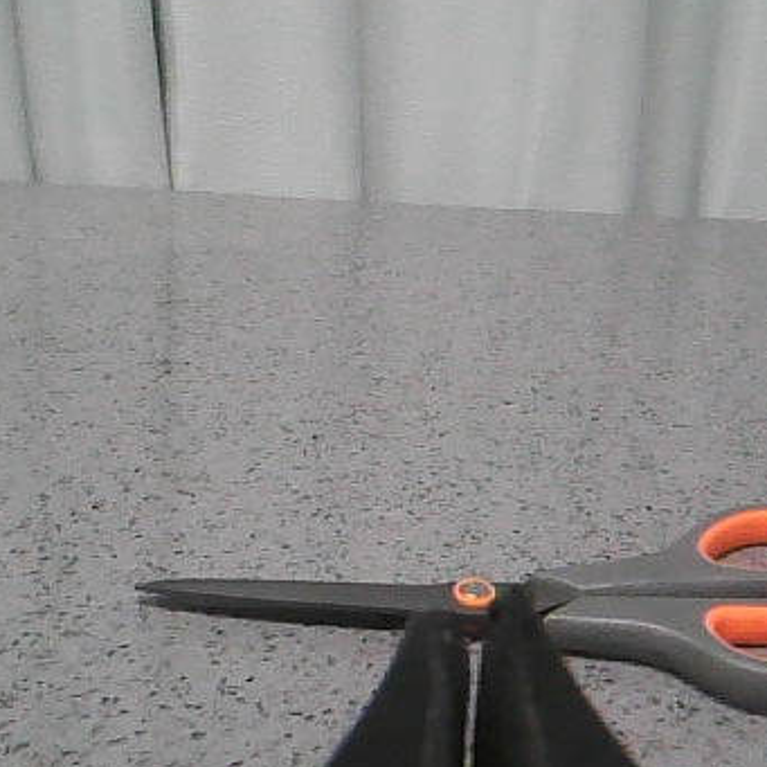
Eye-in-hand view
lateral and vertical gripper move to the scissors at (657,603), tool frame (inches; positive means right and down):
1.8, 3.0
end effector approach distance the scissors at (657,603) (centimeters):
13.7
